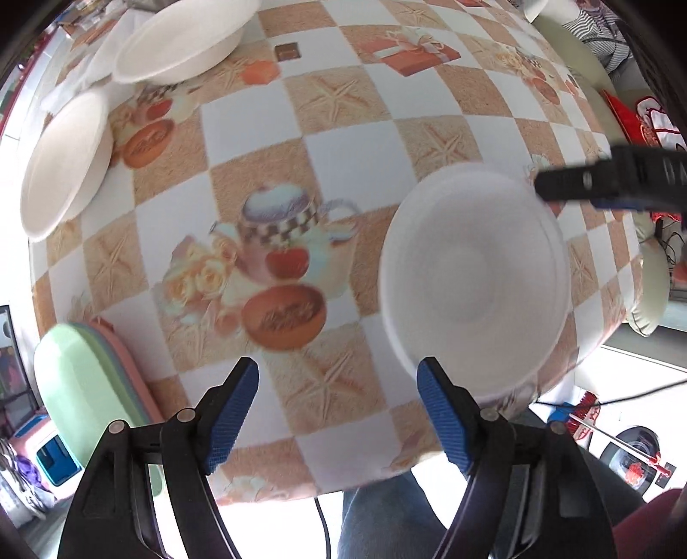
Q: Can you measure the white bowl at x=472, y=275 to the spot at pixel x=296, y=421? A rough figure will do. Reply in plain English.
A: Best guess: 0.17 m.
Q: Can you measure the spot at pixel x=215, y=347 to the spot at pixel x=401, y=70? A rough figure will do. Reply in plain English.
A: Best guess: 0.28 m.
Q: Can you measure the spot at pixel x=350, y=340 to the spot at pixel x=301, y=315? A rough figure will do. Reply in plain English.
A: Best guess: 0.04 m.
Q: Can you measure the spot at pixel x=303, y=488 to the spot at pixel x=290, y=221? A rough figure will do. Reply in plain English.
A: Best guess: 0.22 m.
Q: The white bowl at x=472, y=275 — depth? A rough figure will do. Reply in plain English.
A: About 0.18 m from the camera.
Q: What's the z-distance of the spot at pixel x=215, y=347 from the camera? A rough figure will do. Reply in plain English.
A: The depth is 0.17 m.
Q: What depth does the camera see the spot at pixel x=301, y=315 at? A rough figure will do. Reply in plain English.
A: Around 0.18 m.
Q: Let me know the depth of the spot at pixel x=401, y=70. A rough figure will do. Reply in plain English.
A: The spot at pixel x=401, y=70 sits about 0.17 m away.
